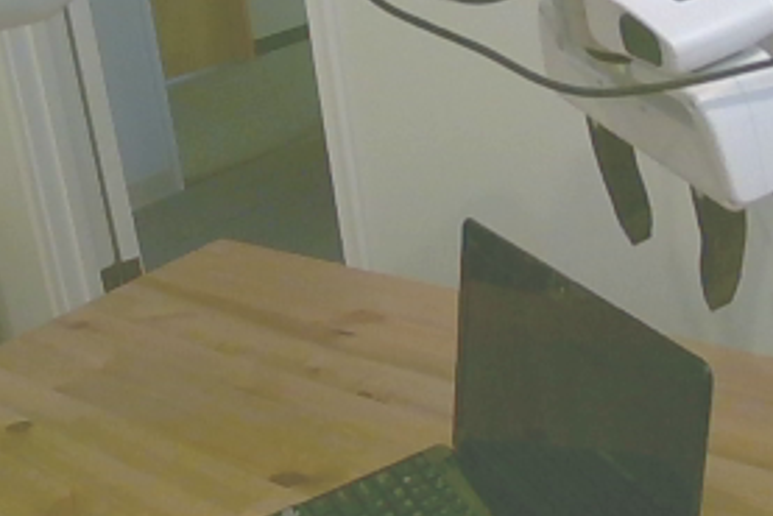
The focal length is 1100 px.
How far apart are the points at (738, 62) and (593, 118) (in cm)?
16.2
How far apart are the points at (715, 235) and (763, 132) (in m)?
0.089
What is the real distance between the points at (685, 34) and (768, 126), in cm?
6.4
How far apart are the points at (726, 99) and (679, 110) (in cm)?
4.6
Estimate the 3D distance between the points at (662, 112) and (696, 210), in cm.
6.3
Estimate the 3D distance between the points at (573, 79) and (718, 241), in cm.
13.1
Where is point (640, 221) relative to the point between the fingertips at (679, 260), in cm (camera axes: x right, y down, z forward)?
-1.7, -2.1, 3.0
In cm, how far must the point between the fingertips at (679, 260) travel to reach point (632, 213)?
4.4
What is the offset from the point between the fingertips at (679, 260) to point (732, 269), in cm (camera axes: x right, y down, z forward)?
1.6, -0.2, -5.4
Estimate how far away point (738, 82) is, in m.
0.524
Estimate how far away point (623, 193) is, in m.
0.692
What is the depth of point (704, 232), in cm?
60.4
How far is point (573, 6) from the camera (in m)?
0.570
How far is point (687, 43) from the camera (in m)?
0.513
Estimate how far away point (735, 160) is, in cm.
52.9
